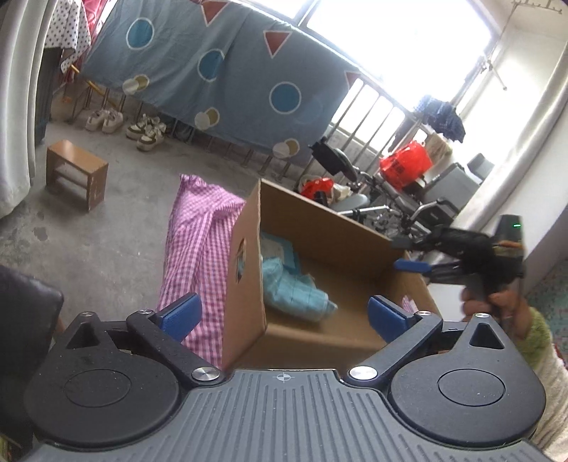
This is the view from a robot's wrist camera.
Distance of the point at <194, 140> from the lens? 166.0cm
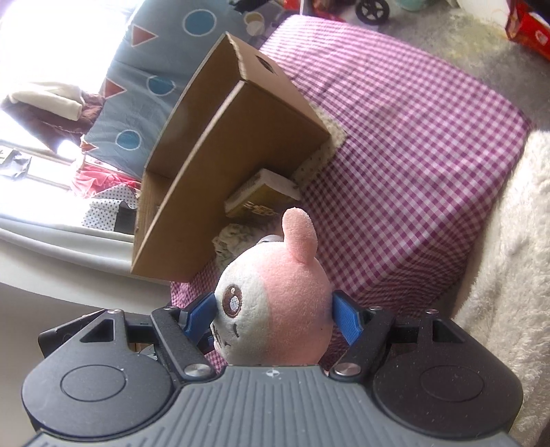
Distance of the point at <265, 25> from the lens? 127.7cm
